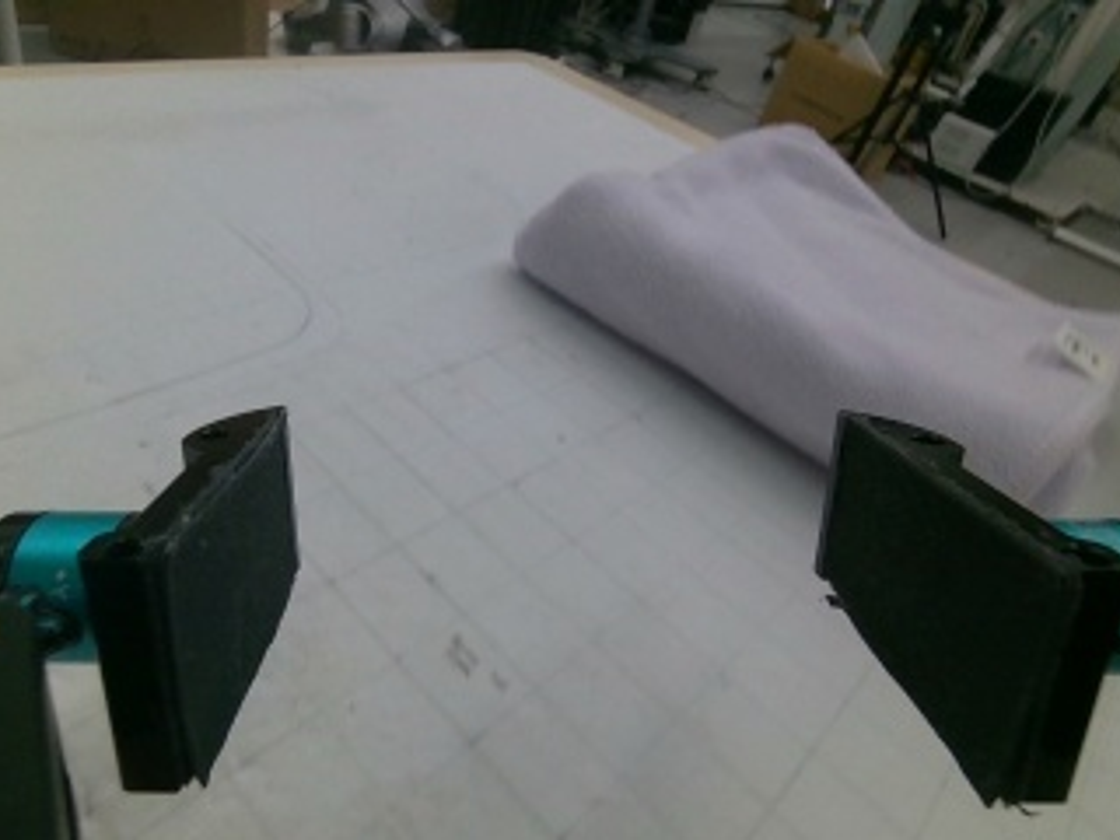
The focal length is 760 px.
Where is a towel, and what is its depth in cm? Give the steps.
Pixel: (736, 257)
Endpoints: (592, 175), (1087, 444)
Apparent size = √((1087 − 592)² + (444 − 175)²) = 563 px
Physical size ≈ 17.0 cm
Distance from the camera = focal length × physical size / apparent size = 760 × 17.0 / 563 = 22.9 cm
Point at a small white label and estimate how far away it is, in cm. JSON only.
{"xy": [1083, 355], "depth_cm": 24.3}
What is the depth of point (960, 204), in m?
2.848
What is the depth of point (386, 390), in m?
0.230
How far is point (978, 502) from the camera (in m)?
0.075
